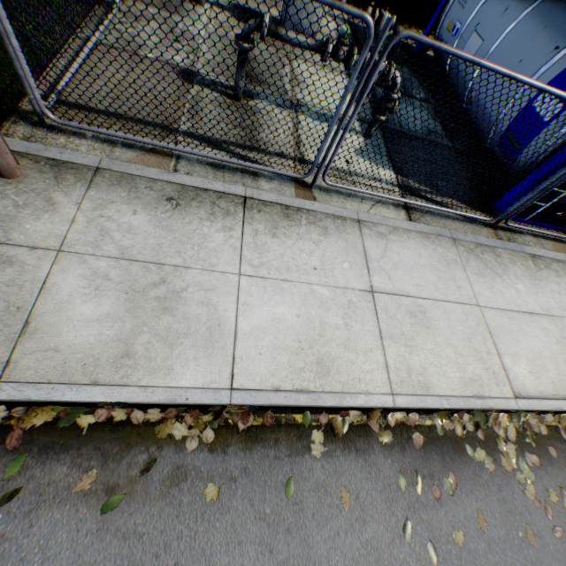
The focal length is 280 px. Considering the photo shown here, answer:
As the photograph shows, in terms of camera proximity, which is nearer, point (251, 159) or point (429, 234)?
point (251, 159)

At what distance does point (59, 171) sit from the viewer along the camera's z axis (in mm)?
3488

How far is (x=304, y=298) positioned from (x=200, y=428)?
1.83 meters

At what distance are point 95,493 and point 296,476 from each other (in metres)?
1.76

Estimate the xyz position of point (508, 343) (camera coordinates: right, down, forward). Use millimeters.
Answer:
(3340, 899, 4199)

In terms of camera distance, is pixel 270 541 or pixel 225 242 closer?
pixel 270 541

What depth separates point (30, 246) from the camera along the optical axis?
9.71ft

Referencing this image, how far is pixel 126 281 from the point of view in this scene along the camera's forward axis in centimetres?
306

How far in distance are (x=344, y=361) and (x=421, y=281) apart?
6.39 ft

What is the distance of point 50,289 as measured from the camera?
111 inches

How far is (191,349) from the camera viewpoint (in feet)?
9.55

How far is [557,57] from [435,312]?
523 centimetres

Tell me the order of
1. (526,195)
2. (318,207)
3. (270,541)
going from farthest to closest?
(526,195)
(318,207)
(270,541)

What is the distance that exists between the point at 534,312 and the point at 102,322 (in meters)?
6.27

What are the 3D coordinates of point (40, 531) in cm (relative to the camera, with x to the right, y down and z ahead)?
(-185, 190, 216)

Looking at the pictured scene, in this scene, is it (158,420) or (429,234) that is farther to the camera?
(429,234)

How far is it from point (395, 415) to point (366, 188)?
11.2ft

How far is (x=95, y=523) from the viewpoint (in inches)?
89.0

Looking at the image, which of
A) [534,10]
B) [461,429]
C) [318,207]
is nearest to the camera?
[461,429]

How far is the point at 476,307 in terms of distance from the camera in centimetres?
438

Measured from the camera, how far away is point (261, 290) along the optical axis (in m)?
3.47

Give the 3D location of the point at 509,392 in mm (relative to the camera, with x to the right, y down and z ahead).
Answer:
(3029, 1459, 3779)

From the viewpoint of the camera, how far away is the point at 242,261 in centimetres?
360
